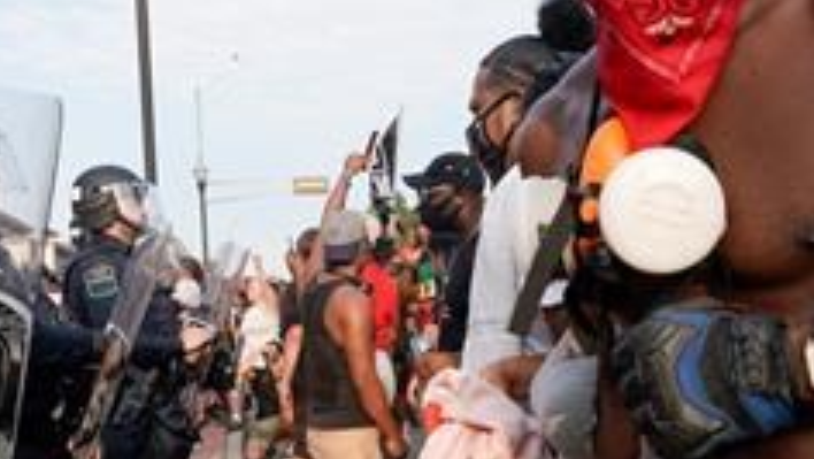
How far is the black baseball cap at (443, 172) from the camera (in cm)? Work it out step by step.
Edges: (403, 177), (484, 177)
Real size ≈ 24.2 cm
Size in the image = 484 - 403 = 81 px
Focal length ≈ 1000 px
Distance = focal length * real size / size in the image = 1000 * 24.2 / 81 = 298.8 cm
